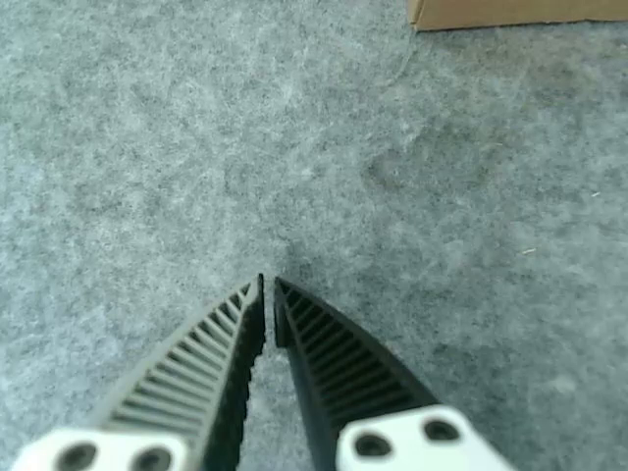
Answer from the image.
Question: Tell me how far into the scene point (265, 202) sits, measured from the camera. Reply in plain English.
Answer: It's 0.147 m away.

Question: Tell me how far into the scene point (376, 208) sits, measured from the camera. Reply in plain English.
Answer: It's 0.145 m away.

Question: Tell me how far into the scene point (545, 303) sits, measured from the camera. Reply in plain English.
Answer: It's 0.138 m away.

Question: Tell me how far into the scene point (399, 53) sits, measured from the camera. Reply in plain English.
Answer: It's 0.156 m away.

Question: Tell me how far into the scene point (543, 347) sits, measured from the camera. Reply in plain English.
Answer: It's 0.135 m away.

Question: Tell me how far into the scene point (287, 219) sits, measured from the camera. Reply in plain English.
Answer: It's 0.145 m away.

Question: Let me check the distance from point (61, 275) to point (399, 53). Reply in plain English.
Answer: ~0.138 m

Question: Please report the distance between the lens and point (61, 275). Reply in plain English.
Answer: Somewhere near 0.146 m.

